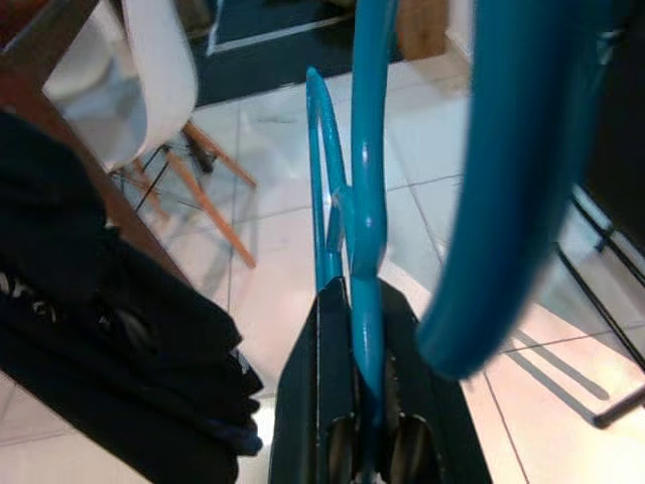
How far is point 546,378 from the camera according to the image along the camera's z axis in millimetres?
851

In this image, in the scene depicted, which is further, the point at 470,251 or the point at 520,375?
the point at 520,375

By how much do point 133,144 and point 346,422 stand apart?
92.2cm

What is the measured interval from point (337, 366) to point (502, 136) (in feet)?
0.152

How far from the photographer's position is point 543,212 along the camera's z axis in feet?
0.218

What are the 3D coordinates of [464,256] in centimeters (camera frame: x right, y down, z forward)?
(2.4, 0.3, 6.8)

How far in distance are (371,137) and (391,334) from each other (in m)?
0.038

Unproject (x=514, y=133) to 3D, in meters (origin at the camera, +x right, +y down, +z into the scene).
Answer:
(0.029, -0.016, 0.062)

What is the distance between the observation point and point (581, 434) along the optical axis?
0.788m

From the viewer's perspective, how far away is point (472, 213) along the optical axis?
67 millimetres

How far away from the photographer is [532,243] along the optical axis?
67 millimetres

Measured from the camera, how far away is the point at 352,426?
0.212ft

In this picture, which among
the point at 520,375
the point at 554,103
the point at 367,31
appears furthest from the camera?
the point at 520,375

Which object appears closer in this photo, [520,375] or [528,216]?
[528,216]

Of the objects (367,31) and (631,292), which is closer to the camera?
(367,31)

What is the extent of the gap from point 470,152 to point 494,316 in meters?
0.028

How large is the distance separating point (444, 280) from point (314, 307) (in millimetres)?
30

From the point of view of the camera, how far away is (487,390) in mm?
881

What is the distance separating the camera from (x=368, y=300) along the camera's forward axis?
76mm

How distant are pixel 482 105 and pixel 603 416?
957mm

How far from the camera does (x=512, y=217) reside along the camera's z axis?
0.065 metres

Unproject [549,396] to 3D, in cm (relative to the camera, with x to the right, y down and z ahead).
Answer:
(46.8, 32.8, 83.6)

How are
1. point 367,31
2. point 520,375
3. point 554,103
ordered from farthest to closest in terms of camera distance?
point 520,375
point 367,31
point 554,103
